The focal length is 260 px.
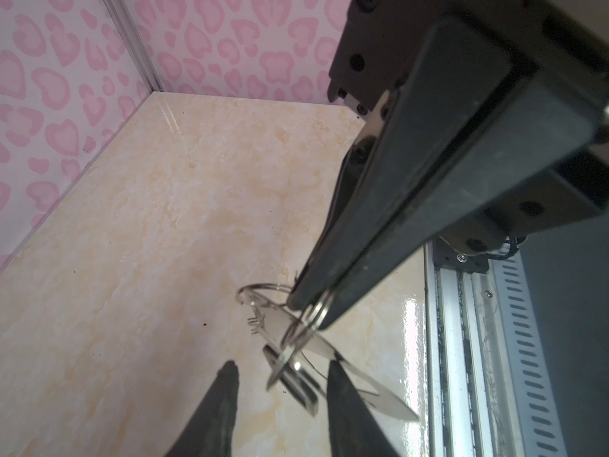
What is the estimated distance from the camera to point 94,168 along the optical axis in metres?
0.53

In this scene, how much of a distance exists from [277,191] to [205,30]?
44.2 centimetres

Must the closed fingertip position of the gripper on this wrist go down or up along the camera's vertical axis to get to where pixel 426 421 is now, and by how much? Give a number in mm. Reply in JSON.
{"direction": "down", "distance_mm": 157}

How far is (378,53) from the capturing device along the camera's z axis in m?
0.09

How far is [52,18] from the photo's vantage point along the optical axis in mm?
455

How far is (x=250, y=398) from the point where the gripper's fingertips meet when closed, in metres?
0.27

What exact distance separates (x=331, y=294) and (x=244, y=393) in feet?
1.05

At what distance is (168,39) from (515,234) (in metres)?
0.81

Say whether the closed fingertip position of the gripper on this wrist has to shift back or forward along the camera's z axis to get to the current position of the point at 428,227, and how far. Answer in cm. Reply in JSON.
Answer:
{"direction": "back", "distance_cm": 2.8}

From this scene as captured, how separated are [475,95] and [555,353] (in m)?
0.42

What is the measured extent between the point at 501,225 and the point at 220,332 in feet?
1.13

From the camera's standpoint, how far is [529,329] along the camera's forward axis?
362mm

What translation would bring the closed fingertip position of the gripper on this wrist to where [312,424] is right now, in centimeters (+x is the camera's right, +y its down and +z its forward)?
(1.8, 16.5, 21.1)

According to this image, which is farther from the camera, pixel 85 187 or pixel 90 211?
pixel 85 187

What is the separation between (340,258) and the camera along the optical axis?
6.7 centimetres

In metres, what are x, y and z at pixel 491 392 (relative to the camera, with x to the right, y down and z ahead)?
(0.218, 0.181, 0.325)

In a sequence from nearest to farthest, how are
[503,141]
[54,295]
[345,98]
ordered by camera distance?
[503,141]
[345,98]
[54,295]

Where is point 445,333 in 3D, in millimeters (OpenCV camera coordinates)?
(185, 130, 360)

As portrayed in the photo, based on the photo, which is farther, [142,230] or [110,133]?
[110,133]

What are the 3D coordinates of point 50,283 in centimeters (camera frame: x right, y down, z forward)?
(-43.3, 8.7, 39.3)

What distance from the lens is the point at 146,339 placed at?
35.0 cm

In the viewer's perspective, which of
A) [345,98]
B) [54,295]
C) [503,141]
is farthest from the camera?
[54,295]

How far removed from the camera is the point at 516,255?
0.42 metres

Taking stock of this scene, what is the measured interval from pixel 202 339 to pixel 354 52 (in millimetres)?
367

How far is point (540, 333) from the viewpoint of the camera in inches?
14.13

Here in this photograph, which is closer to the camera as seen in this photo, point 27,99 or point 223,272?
point 223,272

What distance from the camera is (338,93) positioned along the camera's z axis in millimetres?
120
